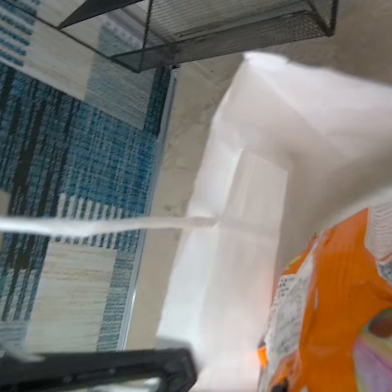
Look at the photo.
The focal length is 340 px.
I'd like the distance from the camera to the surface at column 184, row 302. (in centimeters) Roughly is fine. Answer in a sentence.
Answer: The camera sees the surface at column 184, row 302 at a depth of 17 cm.
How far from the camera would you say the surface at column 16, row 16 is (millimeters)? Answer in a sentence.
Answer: Looking through the camera, the surface at column 16, row 16 is about 575 mm away.
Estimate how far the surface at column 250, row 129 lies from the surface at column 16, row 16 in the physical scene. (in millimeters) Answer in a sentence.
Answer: The surface at column 16, row 16 and the surface at column 250, row 129 are 520 mm apart.
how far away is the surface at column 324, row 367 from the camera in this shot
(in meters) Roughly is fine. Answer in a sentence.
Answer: From the lens, the surface at column 324, row 367 is about 0.07 m away.
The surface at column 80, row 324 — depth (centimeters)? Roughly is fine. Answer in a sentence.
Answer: The surface at column 80, row 324 has a depth from the camera of 64 cm.
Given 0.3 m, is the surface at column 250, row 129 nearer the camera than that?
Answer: yes
